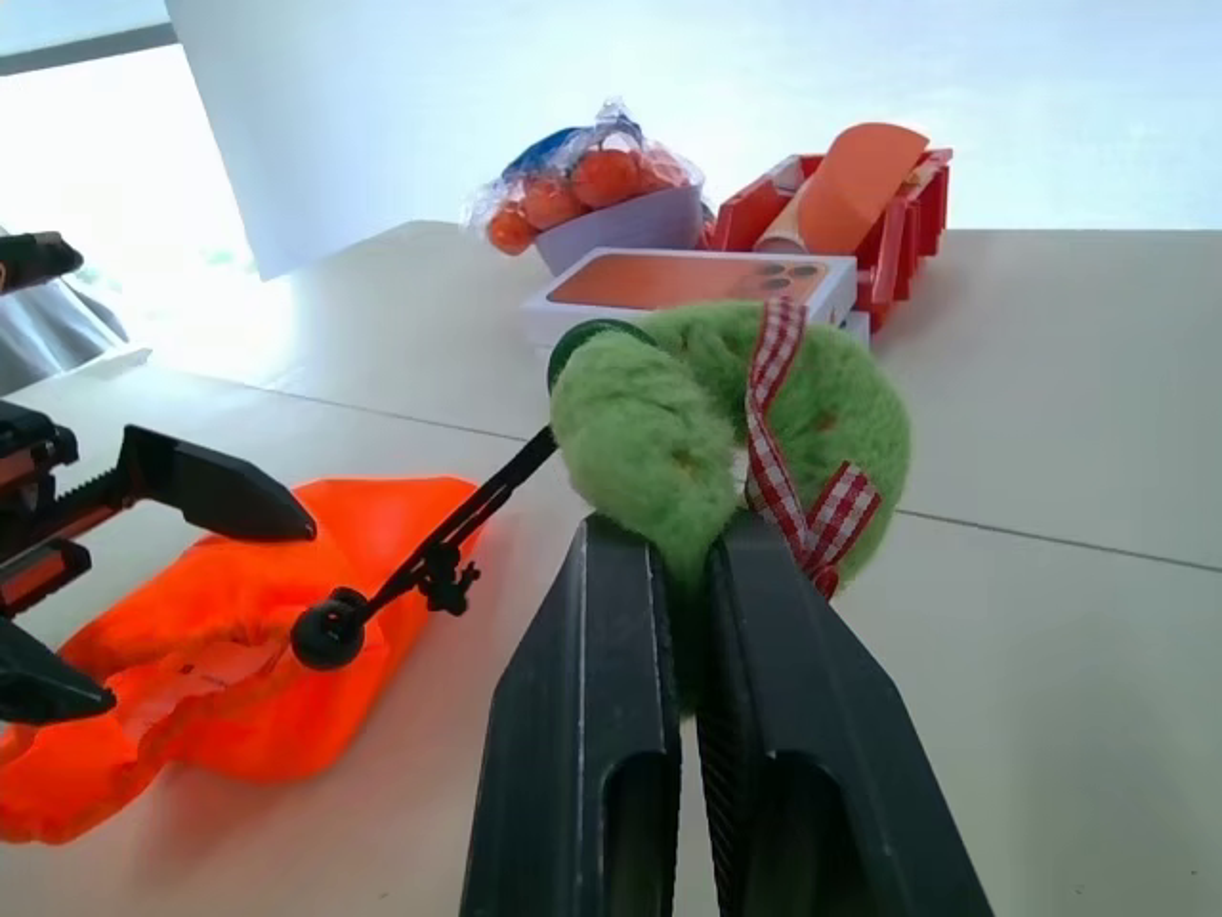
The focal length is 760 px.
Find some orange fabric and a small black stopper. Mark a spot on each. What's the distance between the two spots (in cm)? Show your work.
Orange fabric: pixel (201, 669), depth ≈ 22.3 cm
Small black stopper: pixel (329, 635), depth ≈ 18.8 cm
Gap across the image ≈ 5.5 cm
Depth gap = 22.3 − 18.8 = 3.5 cm
Distance = √(gap across the image² + depth gap²) = √(5.5² + 3.5²) = 6.5 cm
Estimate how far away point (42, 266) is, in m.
0.223
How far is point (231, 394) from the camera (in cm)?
57.7
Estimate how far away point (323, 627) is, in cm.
18.8
